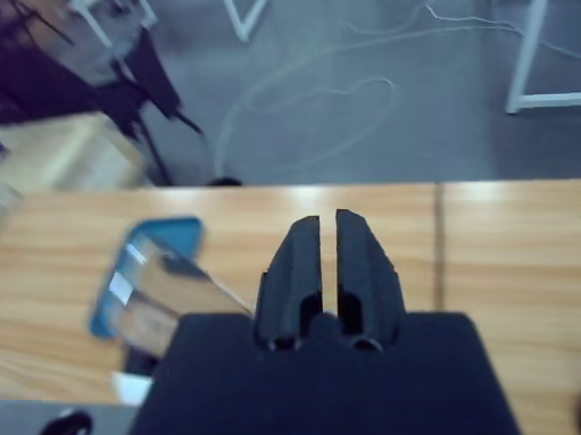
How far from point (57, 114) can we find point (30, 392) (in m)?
1.60

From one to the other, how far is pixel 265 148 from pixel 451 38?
1.44 metres

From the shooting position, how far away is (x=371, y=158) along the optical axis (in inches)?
68.18

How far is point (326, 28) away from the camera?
2695mm

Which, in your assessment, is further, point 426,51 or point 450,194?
point 426,51

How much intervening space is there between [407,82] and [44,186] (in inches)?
74.28

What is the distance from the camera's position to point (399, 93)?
1982mm

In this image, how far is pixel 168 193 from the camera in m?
0.77

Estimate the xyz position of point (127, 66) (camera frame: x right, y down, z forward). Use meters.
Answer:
(-0.716, -0.669, 1.605)

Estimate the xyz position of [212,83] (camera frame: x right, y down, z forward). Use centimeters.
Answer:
(-58.3, -100.7, 266.3)

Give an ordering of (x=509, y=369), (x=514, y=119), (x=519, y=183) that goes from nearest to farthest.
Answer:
(x=509, y=369) < (x=519, y=183) < (x=514, y=119)

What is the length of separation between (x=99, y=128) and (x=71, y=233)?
87.2 centimetres

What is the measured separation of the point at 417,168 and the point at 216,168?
3.736 feet

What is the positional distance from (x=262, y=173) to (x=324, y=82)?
83.3cm

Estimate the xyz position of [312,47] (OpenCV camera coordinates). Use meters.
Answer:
(0.166, -1.275, 2.587)

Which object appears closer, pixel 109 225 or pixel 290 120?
pixel 109 225

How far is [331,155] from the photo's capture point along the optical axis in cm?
183.4

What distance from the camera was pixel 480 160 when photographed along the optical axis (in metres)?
1.52

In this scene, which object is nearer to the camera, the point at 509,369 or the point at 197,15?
the point at 509,369

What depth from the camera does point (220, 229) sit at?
66.3 cm

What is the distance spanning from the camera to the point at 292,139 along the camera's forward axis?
6.576 feet

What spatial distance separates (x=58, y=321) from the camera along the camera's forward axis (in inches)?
25.51

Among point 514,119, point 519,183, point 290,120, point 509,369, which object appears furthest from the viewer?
point 290,120
